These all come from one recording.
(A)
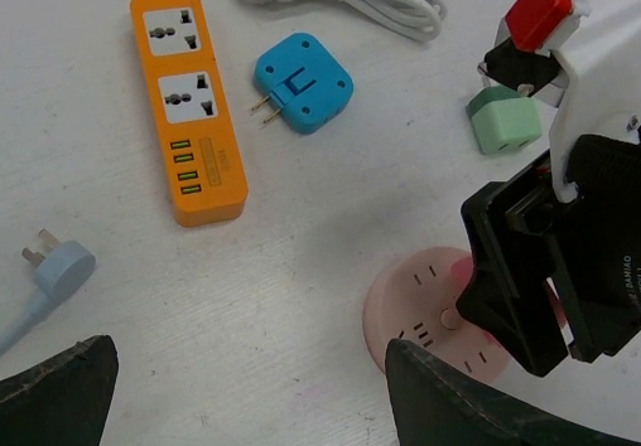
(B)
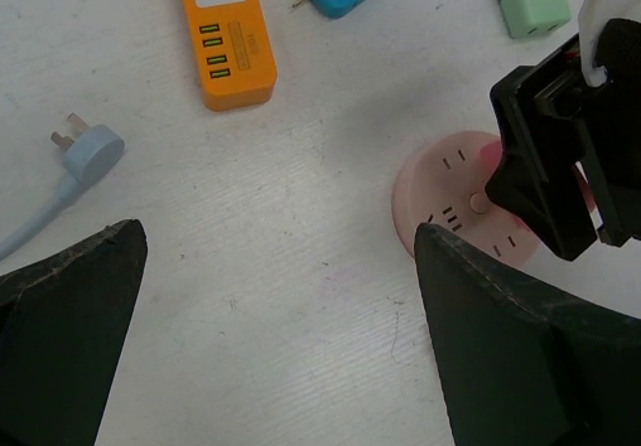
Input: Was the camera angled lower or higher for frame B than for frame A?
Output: Lower.
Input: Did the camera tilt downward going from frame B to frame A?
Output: No.
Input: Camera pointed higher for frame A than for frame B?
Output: Yes.
